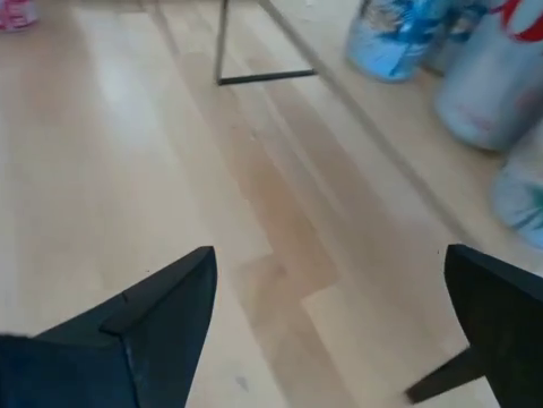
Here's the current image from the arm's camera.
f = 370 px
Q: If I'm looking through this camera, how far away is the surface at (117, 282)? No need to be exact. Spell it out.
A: twenty-nine centimetres
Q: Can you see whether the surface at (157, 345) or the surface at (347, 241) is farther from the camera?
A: the surface at (347, 241)
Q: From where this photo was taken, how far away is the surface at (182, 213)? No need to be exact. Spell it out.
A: thirty-four centimetres
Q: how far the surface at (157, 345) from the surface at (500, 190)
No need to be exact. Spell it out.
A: twenty centimetres
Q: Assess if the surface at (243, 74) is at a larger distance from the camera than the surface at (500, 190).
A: yes
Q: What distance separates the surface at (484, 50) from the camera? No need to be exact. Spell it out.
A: twenty centimetres
